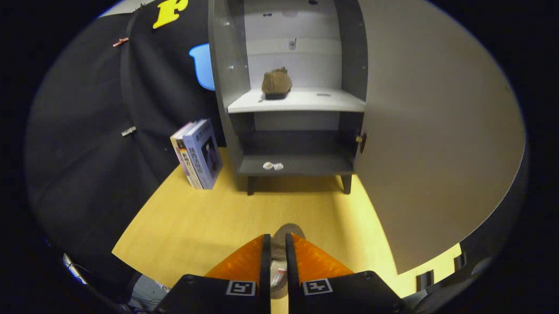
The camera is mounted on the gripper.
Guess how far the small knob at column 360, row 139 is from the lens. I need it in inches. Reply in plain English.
The depth is 15.8 in.
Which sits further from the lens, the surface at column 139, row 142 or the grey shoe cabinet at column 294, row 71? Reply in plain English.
That's the surface at column 139, row 142.
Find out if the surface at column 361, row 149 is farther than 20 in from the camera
no
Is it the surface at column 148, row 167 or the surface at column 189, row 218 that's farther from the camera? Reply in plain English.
I'd go with the surface at column 148, row 167.
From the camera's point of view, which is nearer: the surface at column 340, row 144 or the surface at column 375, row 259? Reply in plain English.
The surface at column 375, row 259 is closer.
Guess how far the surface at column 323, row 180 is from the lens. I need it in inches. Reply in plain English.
23.8 in.
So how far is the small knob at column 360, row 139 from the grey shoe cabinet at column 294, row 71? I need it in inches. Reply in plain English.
About 14.8 in apart.
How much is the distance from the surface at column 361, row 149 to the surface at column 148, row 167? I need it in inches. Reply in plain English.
Approximately 41.3 in.
